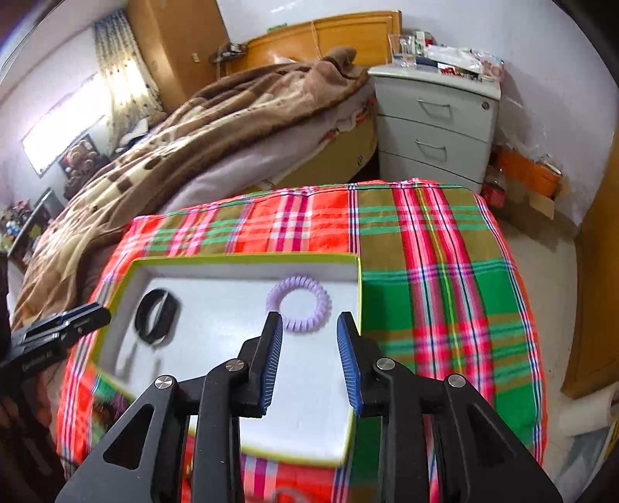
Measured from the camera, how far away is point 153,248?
29.6cm

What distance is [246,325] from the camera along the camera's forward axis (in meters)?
0.199

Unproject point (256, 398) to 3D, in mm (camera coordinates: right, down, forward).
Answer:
(-16, 44, 65)

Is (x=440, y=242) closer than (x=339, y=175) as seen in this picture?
Yes

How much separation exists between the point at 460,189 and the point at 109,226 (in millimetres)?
686

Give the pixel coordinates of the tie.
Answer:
(298, 308)

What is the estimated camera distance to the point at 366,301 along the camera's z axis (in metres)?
0.192

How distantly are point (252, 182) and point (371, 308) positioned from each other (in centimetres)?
45.6

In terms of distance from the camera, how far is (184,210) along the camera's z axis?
34.3cm

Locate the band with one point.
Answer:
[156,317]

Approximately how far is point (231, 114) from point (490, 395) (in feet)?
3.461

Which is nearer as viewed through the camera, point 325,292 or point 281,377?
point 281,377

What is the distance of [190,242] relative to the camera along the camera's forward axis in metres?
0.285

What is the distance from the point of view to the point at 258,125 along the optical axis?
1.650 feet

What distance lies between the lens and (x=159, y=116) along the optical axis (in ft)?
5.392

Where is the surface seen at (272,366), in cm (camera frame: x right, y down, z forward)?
(-1.4, 4.2, 8.7)

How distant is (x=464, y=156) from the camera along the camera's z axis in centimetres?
54.8

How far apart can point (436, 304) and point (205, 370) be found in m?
0.204

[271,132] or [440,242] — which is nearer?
[440,242]
